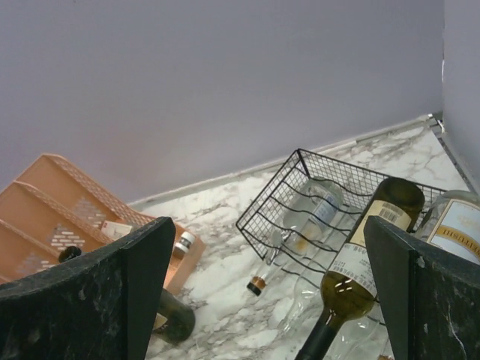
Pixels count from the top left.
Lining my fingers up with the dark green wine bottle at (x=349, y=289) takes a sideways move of 9.0 centimetres right.
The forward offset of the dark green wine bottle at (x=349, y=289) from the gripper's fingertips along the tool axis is 7.7 centimetres.
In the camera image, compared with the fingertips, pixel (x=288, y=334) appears lower.
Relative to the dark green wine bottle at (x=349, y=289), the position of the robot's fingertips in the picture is higher.
